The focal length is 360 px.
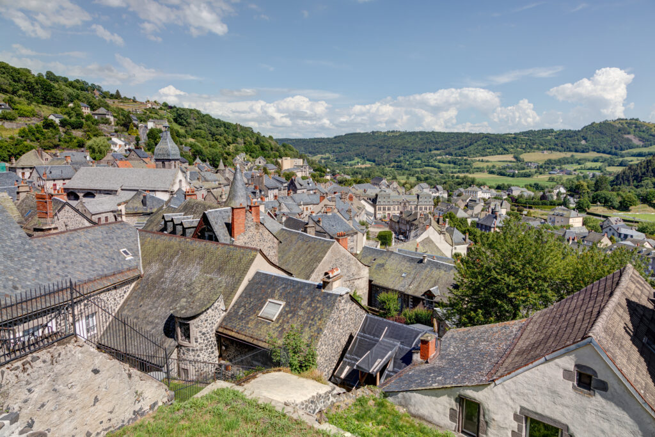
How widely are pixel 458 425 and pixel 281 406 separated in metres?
5.11

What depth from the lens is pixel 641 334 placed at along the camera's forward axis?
33.1 ft

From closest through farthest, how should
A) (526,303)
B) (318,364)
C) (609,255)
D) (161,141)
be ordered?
(318,364)
(526,303)
(609,255)
(161,141)

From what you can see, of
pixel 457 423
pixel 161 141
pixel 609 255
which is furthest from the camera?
pixel 161 141

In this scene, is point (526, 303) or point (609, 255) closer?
point (526, 303)

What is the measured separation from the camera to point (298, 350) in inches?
552

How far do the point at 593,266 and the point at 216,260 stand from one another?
2082 cm

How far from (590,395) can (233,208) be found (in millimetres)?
19441

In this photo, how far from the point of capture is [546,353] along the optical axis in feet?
30.2

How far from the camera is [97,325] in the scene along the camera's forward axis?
15.6m

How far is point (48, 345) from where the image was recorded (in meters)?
9.17

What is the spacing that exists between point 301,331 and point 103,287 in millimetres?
9342

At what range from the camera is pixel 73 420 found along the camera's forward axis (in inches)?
358

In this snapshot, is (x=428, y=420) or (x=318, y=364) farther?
(x=318, y=364)

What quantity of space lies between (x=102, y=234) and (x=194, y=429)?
13.8 m

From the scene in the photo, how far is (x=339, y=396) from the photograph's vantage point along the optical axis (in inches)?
453

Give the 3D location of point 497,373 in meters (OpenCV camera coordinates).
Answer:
(4.71, 4.31, 10.01)

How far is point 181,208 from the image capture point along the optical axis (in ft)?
100.0

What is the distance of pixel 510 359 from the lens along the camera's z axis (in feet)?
34.0

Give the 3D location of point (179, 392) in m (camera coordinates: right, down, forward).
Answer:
(-5.32, 6.25, 12.96)

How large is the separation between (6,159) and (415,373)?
100 m

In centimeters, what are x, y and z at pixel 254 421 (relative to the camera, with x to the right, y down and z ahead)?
(-180, 503, 895)

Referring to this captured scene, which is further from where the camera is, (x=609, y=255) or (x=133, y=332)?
(x=609, y=255)
